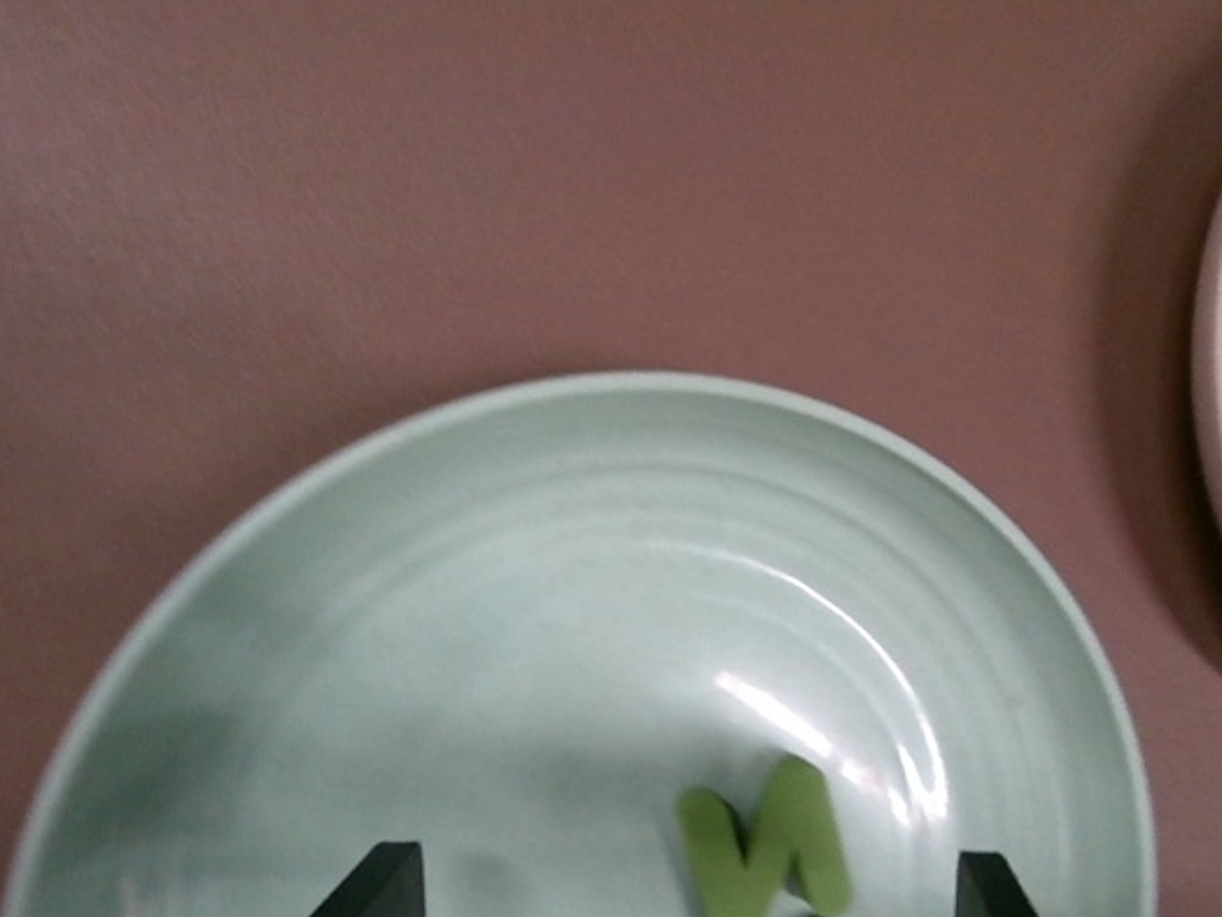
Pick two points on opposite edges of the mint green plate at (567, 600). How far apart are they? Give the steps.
Real span ≈ 18.3 cm
Edges: (68, 737), (1134, 737)
Span in the image = 1134 − 68 = 1066 px
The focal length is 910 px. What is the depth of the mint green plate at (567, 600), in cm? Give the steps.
Distance = focal length × real span ÷ span in the image = 910 × 18.3 ÷ 1066 = 15.6 cm
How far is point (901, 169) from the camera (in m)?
0.195
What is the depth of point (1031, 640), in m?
0.182
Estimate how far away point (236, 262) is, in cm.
16.1
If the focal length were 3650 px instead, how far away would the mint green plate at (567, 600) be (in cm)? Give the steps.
Distance = focal length × real span ÷ span in the image = 3650 × 18.3 ÷ 1066 = 62.7 cm
